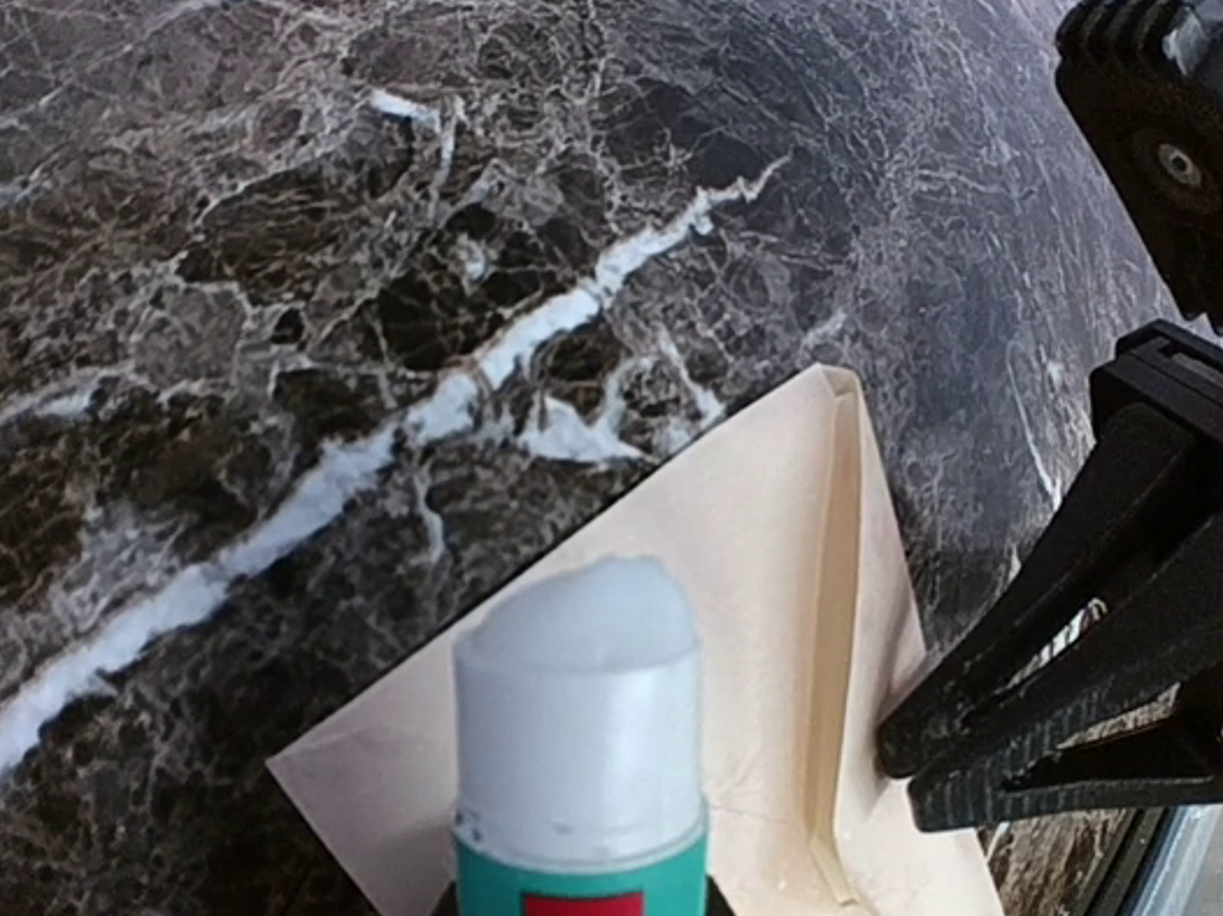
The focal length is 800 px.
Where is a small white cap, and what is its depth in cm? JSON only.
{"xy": [575, 680], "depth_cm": 5.7}
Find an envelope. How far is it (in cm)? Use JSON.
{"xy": [870, 914], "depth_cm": 13.6}
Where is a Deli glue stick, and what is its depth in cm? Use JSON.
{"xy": [580, 819], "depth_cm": 5.7}
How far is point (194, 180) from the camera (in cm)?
8.9
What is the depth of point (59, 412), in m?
0.077
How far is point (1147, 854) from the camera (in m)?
0.248
